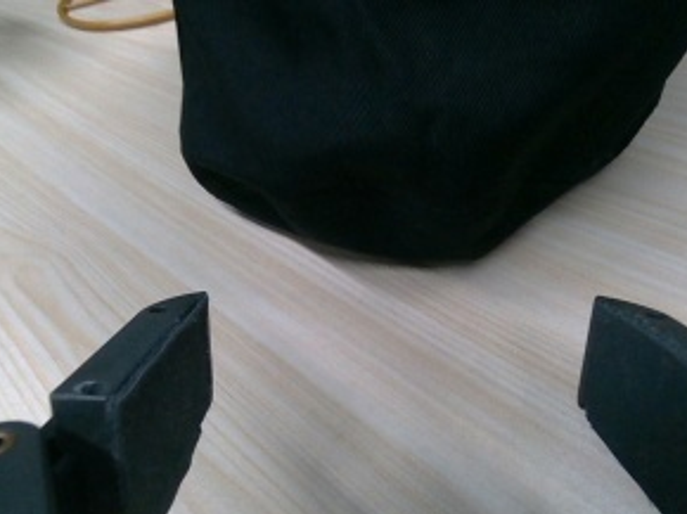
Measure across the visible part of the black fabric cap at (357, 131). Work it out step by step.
True size ~ 15.7 cm
Endpoints: (181, 131), (636, 131)
Apparent size = 636 - 181 = 455 px
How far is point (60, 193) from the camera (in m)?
0.233
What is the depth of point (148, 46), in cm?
32.3
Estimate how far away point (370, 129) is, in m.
0.135
